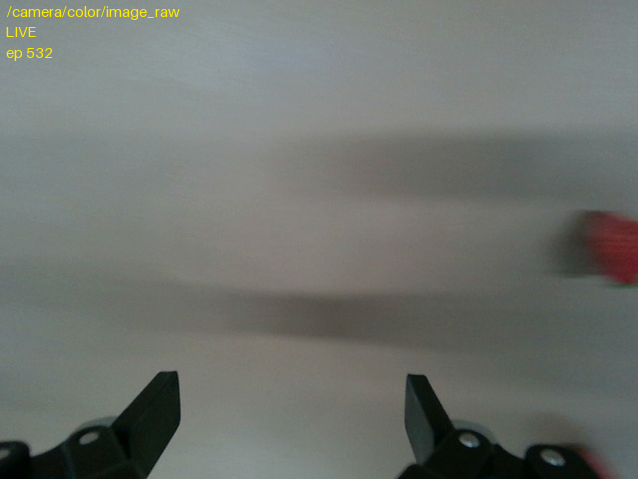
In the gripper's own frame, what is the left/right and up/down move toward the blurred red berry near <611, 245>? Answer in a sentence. Translate 6.0in to the right and 2.1in up.
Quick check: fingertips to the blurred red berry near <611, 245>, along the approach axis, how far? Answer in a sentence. It's 1.1in.
